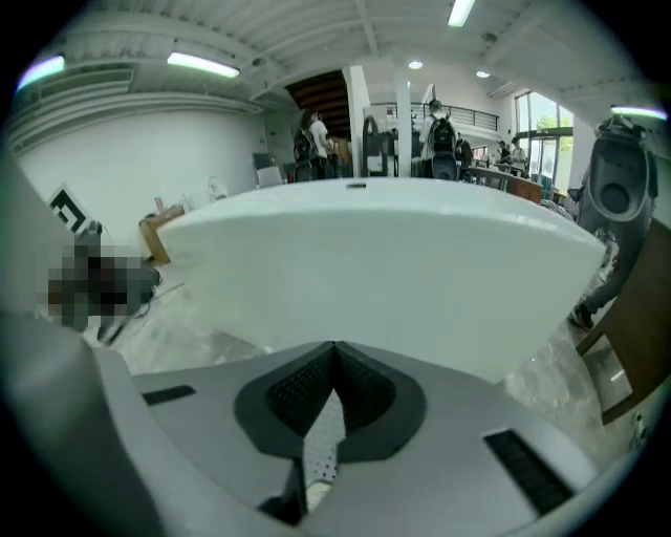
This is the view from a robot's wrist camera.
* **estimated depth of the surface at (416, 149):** 2.13 m.
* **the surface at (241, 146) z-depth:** 3.00 m.
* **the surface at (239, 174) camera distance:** 3.18 m.
